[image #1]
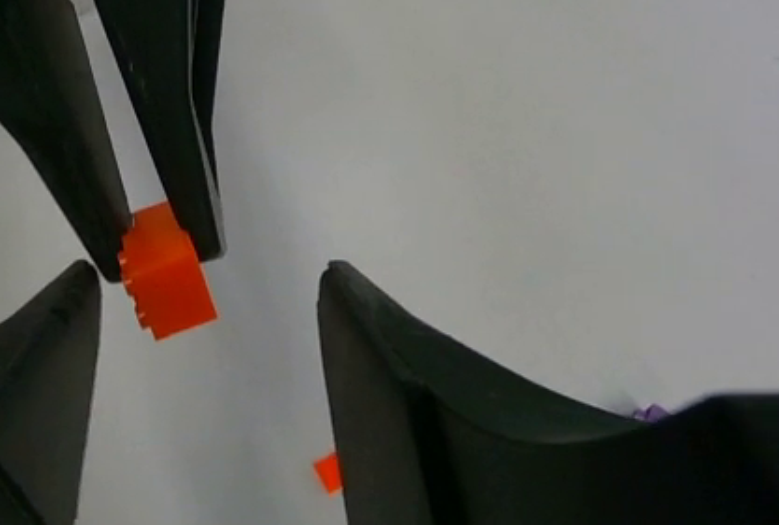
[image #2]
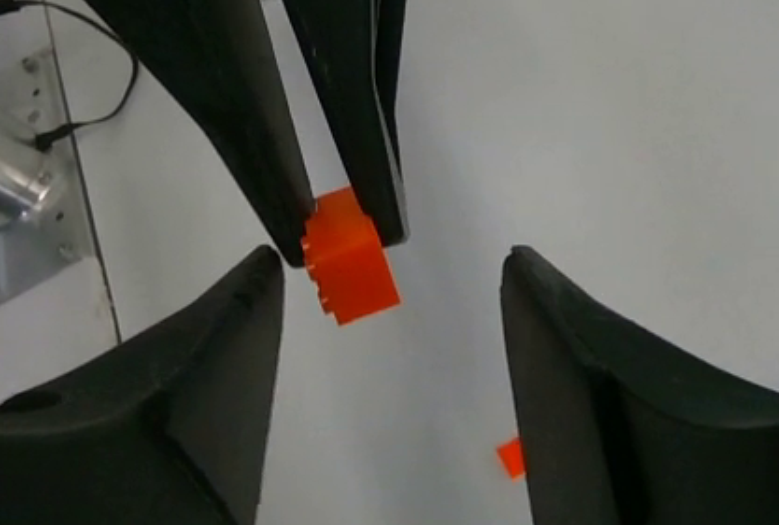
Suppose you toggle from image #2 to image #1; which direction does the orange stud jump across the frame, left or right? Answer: left
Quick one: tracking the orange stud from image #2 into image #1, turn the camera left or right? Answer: left
